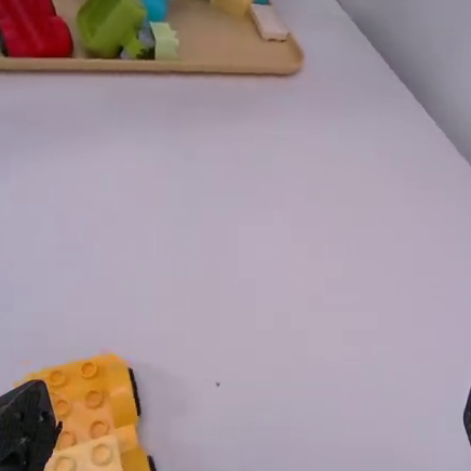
claw tip to the red block at column 26, row 24 distance (centimetres): 43.4
